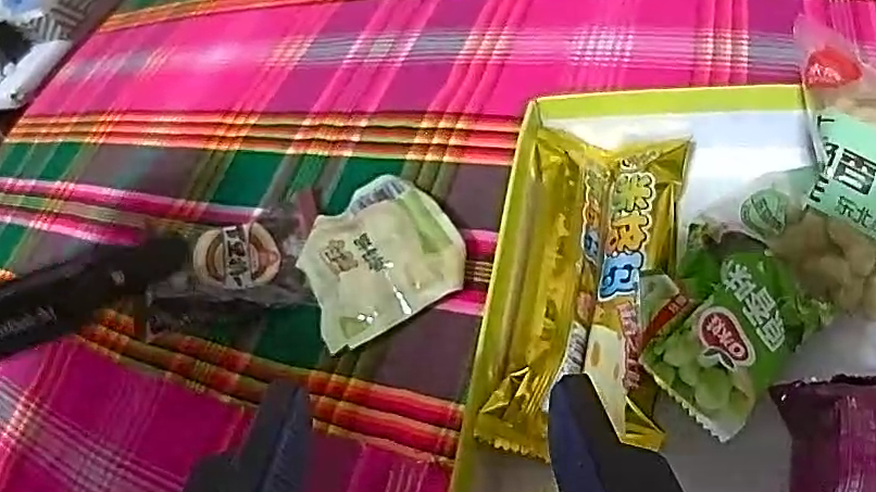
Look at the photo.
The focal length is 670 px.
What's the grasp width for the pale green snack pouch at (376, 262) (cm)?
6 cm.
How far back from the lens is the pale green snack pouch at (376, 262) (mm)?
259 mm.
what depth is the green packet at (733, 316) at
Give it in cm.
17 cm.
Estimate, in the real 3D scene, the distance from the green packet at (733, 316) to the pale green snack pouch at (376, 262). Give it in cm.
14 cm.
